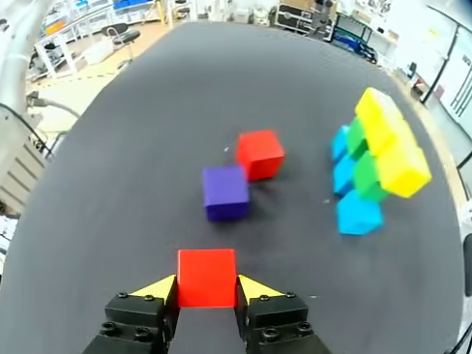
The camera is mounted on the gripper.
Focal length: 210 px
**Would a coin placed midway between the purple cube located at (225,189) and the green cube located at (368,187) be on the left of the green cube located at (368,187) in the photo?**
Yes

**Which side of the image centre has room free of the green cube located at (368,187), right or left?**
Left

